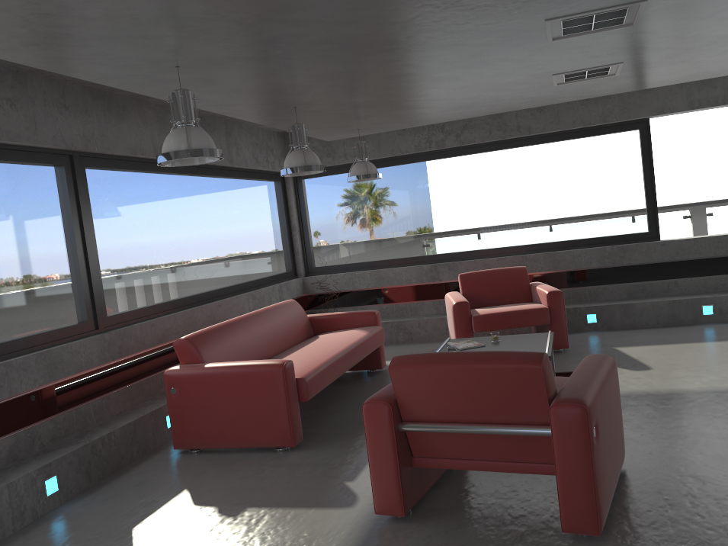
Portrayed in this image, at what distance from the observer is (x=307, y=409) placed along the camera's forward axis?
240 inches

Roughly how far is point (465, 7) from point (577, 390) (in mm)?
2029

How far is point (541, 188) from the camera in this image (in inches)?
342

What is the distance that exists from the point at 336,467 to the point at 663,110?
6040mm

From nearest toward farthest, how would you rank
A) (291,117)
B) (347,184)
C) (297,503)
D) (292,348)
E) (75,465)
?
(297,503), (75,465), (291,117), (292,348), (347,184)

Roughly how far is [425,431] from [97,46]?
2580 mm

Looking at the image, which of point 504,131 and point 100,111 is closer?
point 100,111

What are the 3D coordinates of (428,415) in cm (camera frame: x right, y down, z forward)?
(34, 74, 350)

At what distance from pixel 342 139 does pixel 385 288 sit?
210 centimetres

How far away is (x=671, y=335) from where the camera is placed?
7.31 metres

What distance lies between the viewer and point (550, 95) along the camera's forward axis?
6747 mm

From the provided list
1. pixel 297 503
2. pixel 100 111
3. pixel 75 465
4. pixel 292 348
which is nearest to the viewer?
pixel 297 503

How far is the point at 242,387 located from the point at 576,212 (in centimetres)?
535

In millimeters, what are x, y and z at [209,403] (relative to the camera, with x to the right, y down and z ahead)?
(-1162, 982, 5074)

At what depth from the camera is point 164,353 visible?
6.24m

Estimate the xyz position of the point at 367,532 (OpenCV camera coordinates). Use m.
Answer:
(0.02, 1.34, 3.50)

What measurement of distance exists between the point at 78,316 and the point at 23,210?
0.95 meters

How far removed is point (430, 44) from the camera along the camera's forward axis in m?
4.20

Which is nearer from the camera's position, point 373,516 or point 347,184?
point 373,516

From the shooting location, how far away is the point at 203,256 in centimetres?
734

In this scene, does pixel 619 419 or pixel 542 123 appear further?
pixel 542 123

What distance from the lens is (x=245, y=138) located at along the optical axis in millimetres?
8253

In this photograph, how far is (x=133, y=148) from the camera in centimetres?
609
